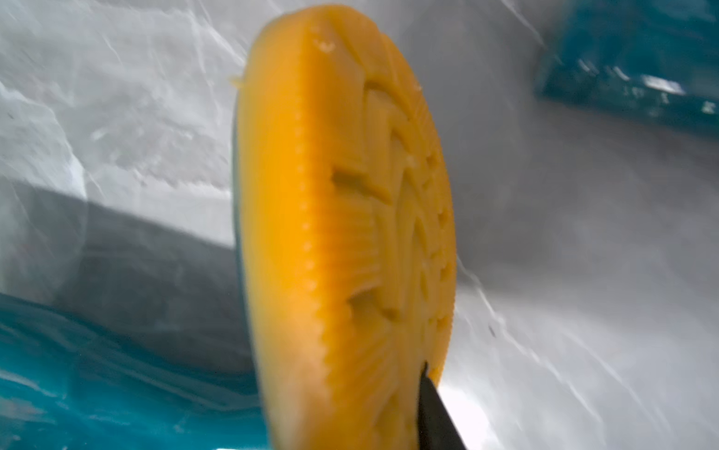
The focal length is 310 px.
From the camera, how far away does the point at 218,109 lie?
15.8cm

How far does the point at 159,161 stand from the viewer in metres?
0.17

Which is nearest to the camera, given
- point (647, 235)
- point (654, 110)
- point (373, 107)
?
point (373, 107)

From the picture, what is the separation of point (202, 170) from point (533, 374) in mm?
181

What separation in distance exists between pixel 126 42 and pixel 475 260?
0.21 metres

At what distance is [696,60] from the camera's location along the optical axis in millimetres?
90

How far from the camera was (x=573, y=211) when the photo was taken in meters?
0.13

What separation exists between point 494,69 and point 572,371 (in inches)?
4.83

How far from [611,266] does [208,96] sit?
0.20 metres

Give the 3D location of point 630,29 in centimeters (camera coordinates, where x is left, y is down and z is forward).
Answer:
(-8.2, -5.5, 9.2)

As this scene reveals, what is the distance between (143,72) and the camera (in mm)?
167

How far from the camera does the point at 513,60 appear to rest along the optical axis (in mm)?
127

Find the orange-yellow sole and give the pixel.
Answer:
(343,236)

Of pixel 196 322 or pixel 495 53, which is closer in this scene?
pixel 495 53

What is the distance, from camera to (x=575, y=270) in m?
0.13

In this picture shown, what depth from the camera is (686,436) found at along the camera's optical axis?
12.3 cm

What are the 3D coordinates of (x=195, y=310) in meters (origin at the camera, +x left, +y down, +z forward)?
(0.088, 0.043, 0.169)

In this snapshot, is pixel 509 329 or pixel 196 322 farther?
pixel 196 322
